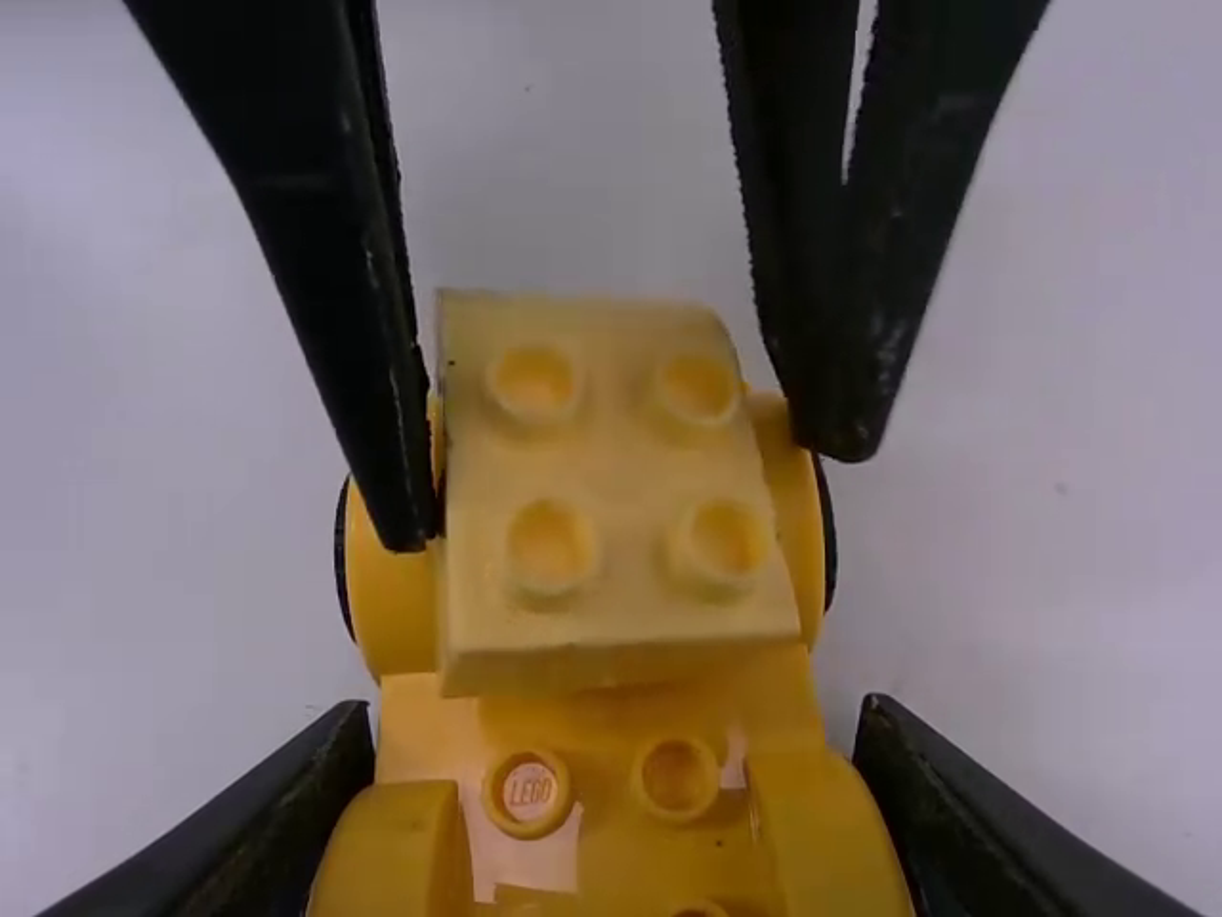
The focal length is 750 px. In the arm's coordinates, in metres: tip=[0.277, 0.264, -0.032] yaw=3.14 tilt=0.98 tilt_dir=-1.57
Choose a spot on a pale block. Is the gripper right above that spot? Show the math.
Pale block: at (594, 469)
Going straight down, the gripper lands at: (618, 742)
Error right in the picture ≈ -0.001 m
Error up in the picture ≈ 0.020 m
Picture right, in the arm's axes = (cos(yaw), sin(yaw)) = (cos(3.14), sin(3.14)) = (-1.000, 0.002)
Picture up, in the arm's axes = (-sin(yaw), cos(yaw)) = (-0.002, -1.000)
Move = error right · picture right + error up · picture up = -0.001 · (-1.000, 0.002) + 0.020 · (-0.002, -1.000) = (0.001, -0.020) m
Target = tip + move = (0.277, 0.264) + (0.001, -0.020) = (0.278, 0.244) m
Length of the move = √(0.001² + (-0.020)²) = 0.02002 m
Lined up (within 0.02 m)? 0.02002 ≥ 0.02, so no
